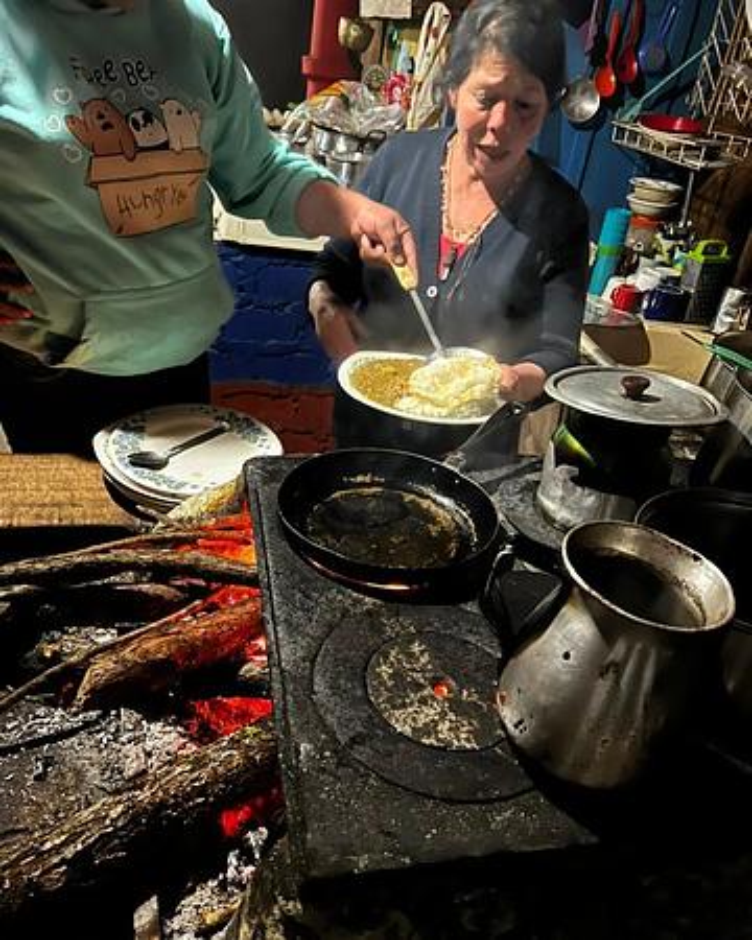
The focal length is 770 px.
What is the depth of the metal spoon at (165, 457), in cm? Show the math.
Edges: (128, 462), (228, 428)
Actual size parallel to the image plane ≈ 28.6 cm
Size in pixels = √((228 - 128)² + (462 - 428)²) = 106 px
Depth = focal length · actual size / size in pixels = 770 · 28.6 / 106 = 207.8 cm
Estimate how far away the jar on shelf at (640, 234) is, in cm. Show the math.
Edges: (646, 216), (636, 252)
Actual size parallel to the image plane ≈ 16.8 cm
Size in pixels = √((646 - 636)² + (252 - 216)²) = 37 px
Depth = focal length · actual size / size in pixels = 770 · 16.8 / 37 = 349.6 cm
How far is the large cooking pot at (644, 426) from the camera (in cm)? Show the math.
Edges: (559, 419), (724, 418)
Actual size parallel to the image plane ≈ 28.3 cm
Size in pixels = √((724 - 559)² + (419 - 418)²) = 165 px
Depth = focal length · actual size / size in pixels = 770 · 28.3 / 165 = 132.1 cm
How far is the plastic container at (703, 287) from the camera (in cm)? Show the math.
Edges: (708, 239), (700, 325)
Actual size parallel to the image plane ≈ 35.4 cm
Size in pixels = √((708 - 700)² + (325 - 239)²) = 86 px
Depth = focal length · actual size / size in pixels = 770 · 35.4 / 86 = 317.0 cm
